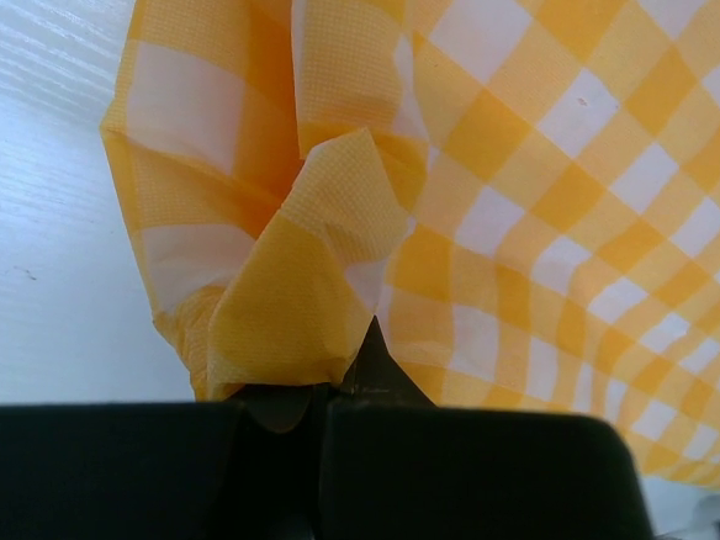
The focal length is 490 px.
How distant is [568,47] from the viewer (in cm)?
16.3

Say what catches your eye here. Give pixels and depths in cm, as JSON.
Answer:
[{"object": "dinner table", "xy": [31, 215], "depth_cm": 14.8}]

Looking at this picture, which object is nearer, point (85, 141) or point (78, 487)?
point (78, 487)

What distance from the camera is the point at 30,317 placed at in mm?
167

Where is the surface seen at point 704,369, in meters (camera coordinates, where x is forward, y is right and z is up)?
(0.312, 0.226, -0.065)

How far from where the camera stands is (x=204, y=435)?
0.04m

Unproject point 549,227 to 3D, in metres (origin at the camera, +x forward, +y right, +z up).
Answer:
(0.207, 0.081, 0.018)

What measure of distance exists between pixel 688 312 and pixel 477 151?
18.7 cm

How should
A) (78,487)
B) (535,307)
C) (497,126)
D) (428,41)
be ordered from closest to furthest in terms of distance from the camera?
(78,487), (428,41), (497,126), (535,307)

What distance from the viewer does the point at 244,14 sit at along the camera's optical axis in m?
0.12

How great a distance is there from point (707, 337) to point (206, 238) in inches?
12.03

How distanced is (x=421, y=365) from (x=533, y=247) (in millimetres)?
71

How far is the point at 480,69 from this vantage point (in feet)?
0.52

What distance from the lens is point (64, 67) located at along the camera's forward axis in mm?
129

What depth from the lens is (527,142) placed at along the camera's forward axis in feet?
0.59

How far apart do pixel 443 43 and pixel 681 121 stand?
11.5cm

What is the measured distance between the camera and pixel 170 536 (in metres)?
0.03

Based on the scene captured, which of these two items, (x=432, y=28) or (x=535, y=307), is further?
(x=535, y=307)
